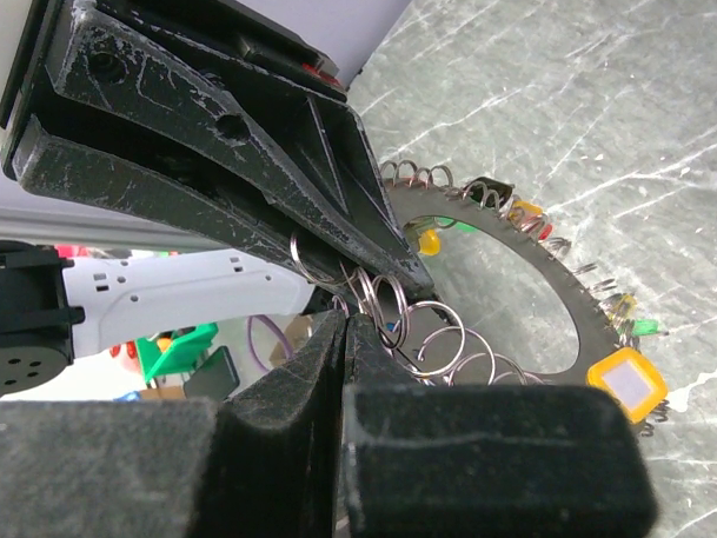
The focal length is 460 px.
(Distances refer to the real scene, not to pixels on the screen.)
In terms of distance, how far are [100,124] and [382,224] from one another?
0.09m

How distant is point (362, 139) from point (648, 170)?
1.041 ft

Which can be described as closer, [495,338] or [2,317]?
[2,317]

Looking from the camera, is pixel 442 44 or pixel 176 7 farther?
pixel 442 44

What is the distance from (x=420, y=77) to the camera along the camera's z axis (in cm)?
54.6

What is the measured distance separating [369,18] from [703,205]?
44.9 centimetres

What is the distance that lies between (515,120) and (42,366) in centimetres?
45.5

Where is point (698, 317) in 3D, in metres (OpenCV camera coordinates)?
(0.265, 0.038, 0.352)

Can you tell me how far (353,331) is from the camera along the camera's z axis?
12.3cm

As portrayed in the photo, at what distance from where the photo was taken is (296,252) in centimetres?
15.1

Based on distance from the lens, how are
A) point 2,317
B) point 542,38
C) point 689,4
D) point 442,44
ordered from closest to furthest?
point 2,317
point 689,4
point 542,38
point 442,44

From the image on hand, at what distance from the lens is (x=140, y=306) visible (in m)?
0.35

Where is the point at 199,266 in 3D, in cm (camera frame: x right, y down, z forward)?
(-13.2, -0.2, 38.8)

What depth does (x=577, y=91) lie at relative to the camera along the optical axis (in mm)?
422

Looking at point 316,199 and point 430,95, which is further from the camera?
point 430,95

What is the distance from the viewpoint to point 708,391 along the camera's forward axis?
1.136 feet

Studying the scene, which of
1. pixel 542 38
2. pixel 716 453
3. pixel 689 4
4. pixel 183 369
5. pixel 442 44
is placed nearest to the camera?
pixel 716 453

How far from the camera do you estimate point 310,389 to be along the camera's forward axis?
0.276 ft

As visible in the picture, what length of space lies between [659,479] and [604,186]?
9.72 inches

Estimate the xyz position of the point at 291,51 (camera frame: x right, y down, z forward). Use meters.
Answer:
(-0.024, -0.079, 0.167)

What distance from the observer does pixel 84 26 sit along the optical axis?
10.2 cm

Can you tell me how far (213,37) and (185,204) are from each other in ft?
0.17

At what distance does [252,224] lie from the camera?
0.15 m
